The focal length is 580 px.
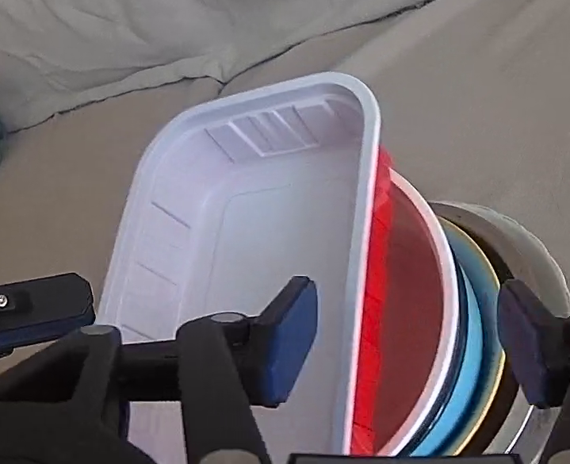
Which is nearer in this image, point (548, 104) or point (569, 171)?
point (569, 171)

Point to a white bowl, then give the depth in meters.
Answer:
(537,267), 0.253 meters

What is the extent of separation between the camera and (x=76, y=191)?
2.535 feet

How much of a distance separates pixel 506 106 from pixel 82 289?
30.9cm

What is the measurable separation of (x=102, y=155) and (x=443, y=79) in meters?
0.519

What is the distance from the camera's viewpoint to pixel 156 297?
0.804ft

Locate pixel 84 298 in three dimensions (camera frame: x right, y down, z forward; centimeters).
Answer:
(-8.7, 3.0, 24.4)

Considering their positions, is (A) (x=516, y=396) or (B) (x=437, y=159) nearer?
(A) (x=516, y=396)

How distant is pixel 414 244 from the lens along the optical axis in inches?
8.52

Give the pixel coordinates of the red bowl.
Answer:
[407,315]

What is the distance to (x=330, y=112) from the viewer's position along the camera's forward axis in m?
0.232

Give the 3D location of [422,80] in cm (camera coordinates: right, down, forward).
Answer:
(11.3, -12.5, 46.9)

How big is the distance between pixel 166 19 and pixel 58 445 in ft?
2.640

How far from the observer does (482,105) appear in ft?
1.344

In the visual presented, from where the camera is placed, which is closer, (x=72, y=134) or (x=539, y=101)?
(x=539, y=101)

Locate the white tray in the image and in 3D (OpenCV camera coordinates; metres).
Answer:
(240, 243), at (-0.019, 0.005, 0.252)

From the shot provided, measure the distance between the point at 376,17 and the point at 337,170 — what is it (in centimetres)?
40.9

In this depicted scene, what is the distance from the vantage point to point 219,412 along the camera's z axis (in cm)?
7.3

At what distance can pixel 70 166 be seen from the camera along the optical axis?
837mm

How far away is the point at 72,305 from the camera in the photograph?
0.787ft
